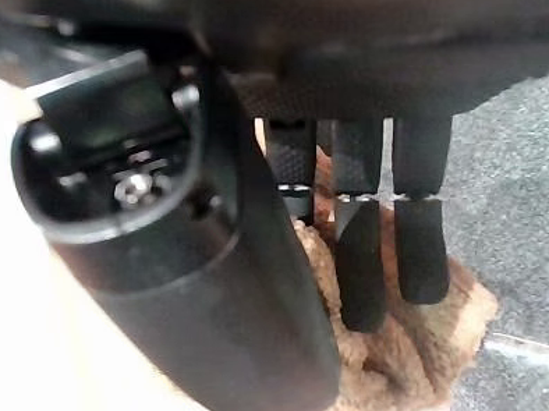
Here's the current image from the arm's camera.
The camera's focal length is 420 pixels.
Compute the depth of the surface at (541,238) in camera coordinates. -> The depth is 434 millimetres.
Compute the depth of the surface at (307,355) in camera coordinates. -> The depth is 84 millimetres.
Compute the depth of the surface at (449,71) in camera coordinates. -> The depth is 63 millimetres.
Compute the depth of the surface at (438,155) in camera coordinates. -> The depth is 116 millimetres.
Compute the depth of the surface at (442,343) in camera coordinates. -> The depth is 126 millimetres.
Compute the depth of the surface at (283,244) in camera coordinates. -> The depth is 74 millimetres.
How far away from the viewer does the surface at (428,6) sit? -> Maybe 50 millimetres.
